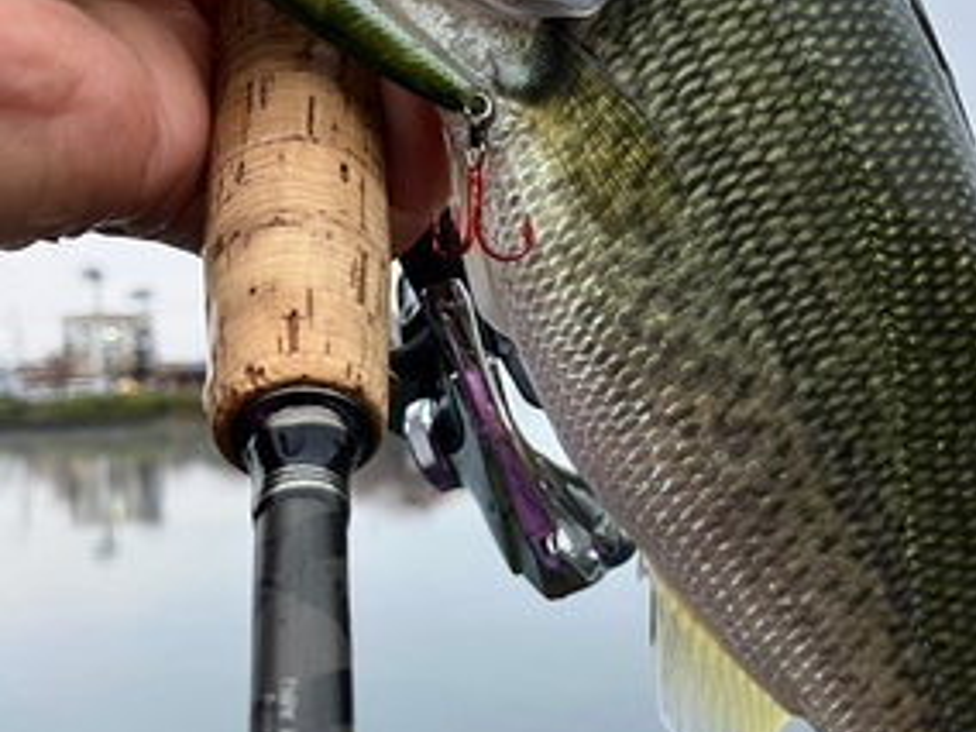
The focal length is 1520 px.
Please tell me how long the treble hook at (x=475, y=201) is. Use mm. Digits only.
26
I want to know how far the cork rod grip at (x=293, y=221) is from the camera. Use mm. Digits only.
234
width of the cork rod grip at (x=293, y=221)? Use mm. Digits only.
28
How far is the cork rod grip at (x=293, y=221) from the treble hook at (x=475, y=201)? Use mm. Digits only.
31
